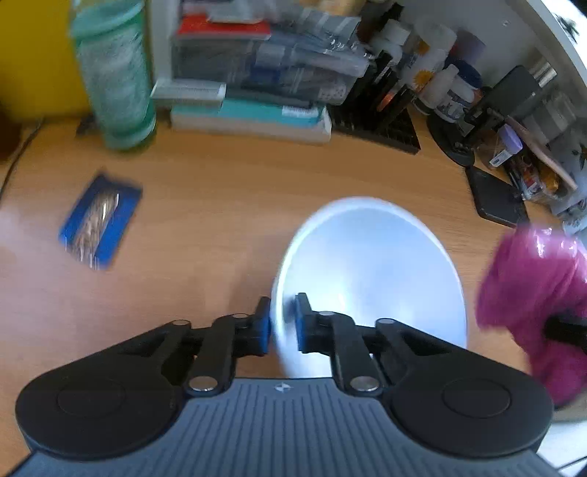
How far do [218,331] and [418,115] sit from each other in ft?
1.170

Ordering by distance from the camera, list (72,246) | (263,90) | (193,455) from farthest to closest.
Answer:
1. (263,90)
2. (72,246)
3. (193,455)

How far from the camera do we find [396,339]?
0.264 ft

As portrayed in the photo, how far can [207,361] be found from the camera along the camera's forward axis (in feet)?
0.222

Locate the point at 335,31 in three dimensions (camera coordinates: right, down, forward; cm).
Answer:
(3.6, -17.4, 17.8)

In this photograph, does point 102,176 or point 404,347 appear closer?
point 404,347

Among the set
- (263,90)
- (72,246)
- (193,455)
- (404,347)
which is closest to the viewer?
(193,455)

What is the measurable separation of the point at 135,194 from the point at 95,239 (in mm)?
49

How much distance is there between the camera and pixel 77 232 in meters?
0.161

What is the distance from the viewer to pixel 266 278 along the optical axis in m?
0.193

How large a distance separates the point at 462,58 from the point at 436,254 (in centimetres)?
29.3

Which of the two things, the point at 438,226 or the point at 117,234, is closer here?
the point at 117,234

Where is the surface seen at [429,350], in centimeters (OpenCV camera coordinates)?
(4.4, 3.6, 7.5)

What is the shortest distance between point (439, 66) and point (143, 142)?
1.149 feet

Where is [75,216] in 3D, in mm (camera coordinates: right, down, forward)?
(-174, -17, 165)

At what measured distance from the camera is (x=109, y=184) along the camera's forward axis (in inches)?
7.20

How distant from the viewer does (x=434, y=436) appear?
1.51 inches

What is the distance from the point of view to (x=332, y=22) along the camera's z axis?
171mm

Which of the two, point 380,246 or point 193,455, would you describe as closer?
point 193,455

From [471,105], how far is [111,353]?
420 millimetres

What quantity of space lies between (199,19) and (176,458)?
257 mm

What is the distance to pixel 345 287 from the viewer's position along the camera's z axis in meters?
0.176

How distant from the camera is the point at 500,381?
4.8 cm
